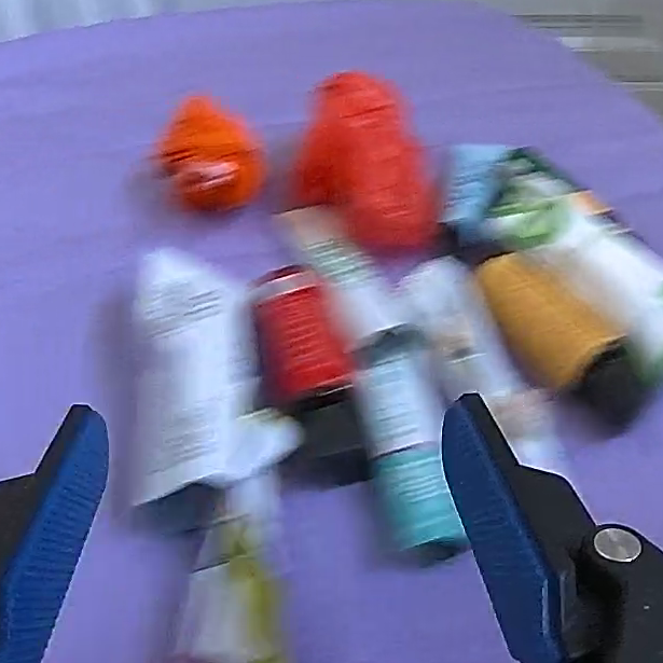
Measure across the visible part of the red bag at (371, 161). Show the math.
Actual size ≈ 5.0 cm
Opposite edges: (298, 161), (424, 161)
Apparent size = 424 - 298 = 126 px
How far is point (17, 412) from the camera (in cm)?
20.7
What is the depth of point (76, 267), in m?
0.263
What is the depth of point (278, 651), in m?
0.124
